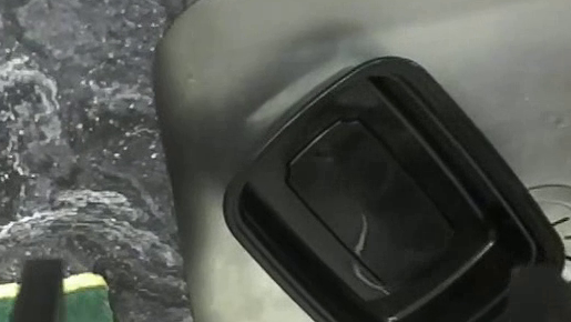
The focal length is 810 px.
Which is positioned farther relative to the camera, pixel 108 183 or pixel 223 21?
pixel 223 21

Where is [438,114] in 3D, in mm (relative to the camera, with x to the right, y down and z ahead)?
(88, -27, 505)

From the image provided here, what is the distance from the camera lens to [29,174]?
0.363 metres

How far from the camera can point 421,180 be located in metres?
0.565

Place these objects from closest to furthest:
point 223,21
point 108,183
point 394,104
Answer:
point 108,183 < point 223,21 < point 394,104

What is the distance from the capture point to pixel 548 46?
1.822 feet

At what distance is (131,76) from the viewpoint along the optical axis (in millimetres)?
356

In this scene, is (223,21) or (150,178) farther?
(223,21)

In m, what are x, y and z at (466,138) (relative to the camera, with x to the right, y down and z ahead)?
(0.104, -0.013, 0.511)

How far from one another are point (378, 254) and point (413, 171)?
6.5 cm

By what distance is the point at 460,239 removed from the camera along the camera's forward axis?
59.3 cm

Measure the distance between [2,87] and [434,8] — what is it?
287 millimetres

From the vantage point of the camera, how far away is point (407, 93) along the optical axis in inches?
19.88

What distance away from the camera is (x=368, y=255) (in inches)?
22.91

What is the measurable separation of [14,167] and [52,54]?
0.185ft

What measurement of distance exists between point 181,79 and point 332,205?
0.450 ft

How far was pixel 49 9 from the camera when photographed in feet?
1.103

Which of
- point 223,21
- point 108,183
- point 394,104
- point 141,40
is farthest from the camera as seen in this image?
point 394,104

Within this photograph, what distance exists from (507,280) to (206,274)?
0.205 meters

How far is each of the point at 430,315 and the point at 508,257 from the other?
0.219 ft

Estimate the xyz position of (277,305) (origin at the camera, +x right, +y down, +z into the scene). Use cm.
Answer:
(-0.6, 10.0, 56.7)

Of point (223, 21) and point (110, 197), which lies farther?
point (223, 21)

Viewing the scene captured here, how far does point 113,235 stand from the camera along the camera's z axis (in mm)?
384
